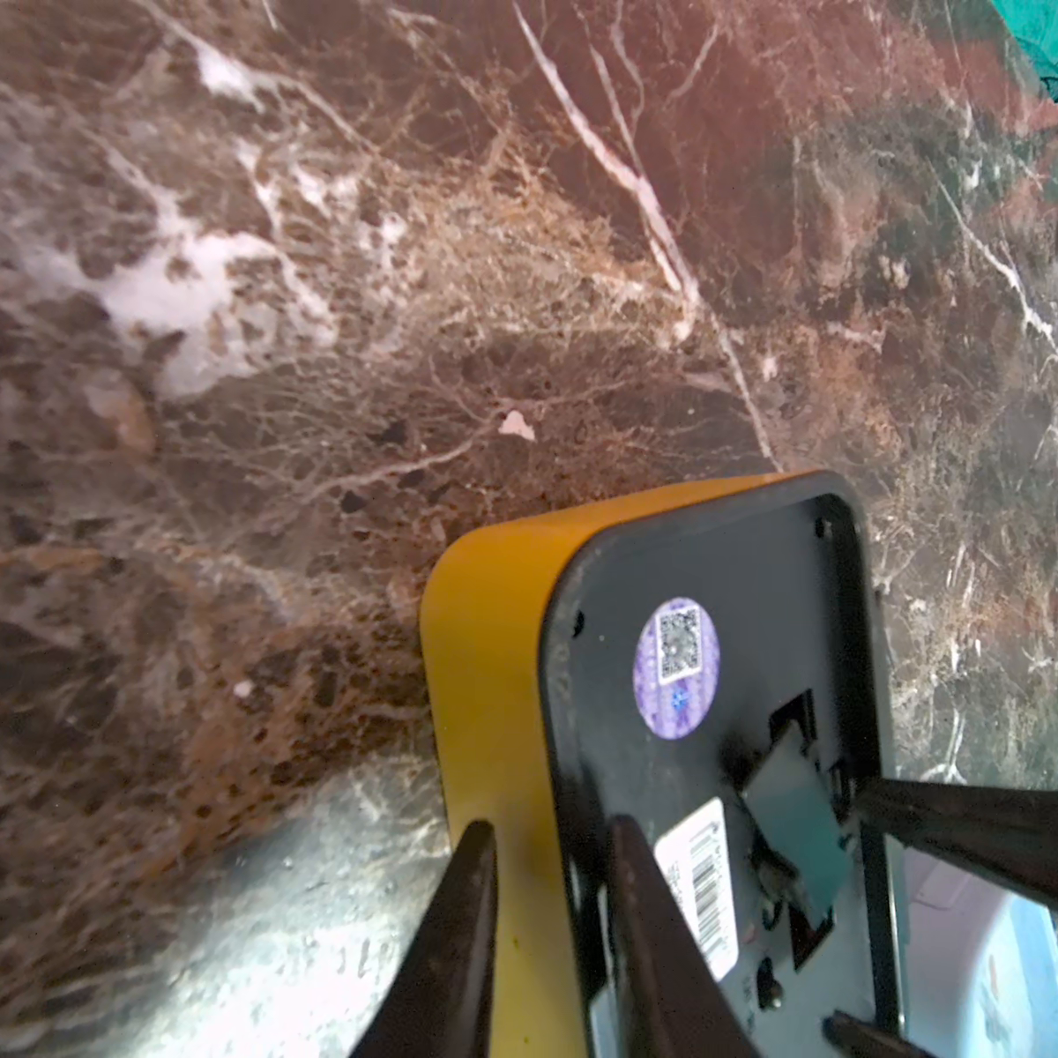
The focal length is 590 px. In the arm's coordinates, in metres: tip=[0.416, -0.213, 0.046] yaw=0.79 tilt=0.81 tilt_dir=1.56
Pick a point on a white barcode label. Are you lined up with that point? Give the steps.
White barcode label: pixel (693, 857)
Where the gripper would land if it went straight down: (546, 849)
Offset right in the image ~ 0.030 m
Offset up in the image ~ -0.008 m
Image right, in the arm's axes = (cos(yaw), sin(yaw)) = (cos(0.79), sin(0.79)) = (0.704, 0.710)
Image up, in the arm's axes = (-sin(yaw), cos(yaw)) = (-0.710, 0.704)
Move = offset right * image right + offset up * image up = 0.030 * (0.704, 0.710) + (-0.008) * (-0.710, 0.704) = (0.027, 0.016) m
Target = tip + move = (0.416, -0.213) + (0.027, 0.016) = (0.443, -0.197) m
Length of the move = sqrt(0.027**2 + 0.016**2) = 0.031 m
Lined up (within 0.02 m)? 0.031 >= 0.02, so no
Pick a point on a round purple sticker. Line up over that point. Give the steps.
Round purple sticker: pixel (675, 674)
Where the gripper would land if it went straight down: (546, 849)
Offset right in the image ~ 0.026 m
Offset up in the image ~ 0.024 m
Image right, in the arm's axes = (cos(yaw), sin(yaw)) = (cos(0.79), sin(0.79)) = (0.704, 0.710)
Image up, in the arm's axes = (-sin(yaw), cos(yaw)) = (-0.710, 0.704)
Move = offset right * image right + offset up * image up = 0.026 * (0.704, 0.710) + 0.024 * (-0.710, 0.704) = (0.001, 0.035) m
Target = tip + move = (0.416, -0.213) + (0.001, 0.035) = (0.417, -0.178) m
Length of the move = sqrt(0.001**2 + 0.035**2) = 0.035 m
Lined up before moving (within 0.02 m)? 0.035 >= 0.02, so no
